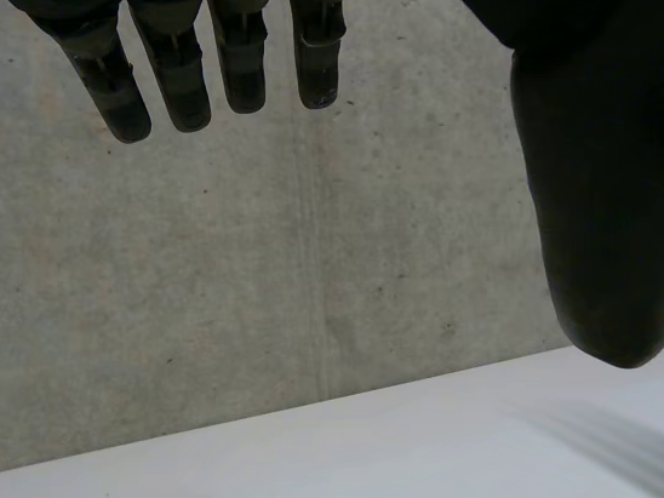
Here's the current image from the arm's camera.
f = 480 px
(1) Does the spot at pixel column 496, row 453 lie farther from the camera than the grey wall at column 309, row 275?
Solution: No.
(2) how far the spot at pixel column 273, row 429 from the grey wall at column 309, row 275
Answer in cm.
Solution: 21.3
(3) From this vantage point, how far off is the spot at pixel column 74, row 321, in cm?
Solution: 58.5
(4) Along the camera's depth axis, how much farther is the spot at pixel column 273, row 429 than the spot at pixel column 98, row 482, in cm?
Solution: 8.8
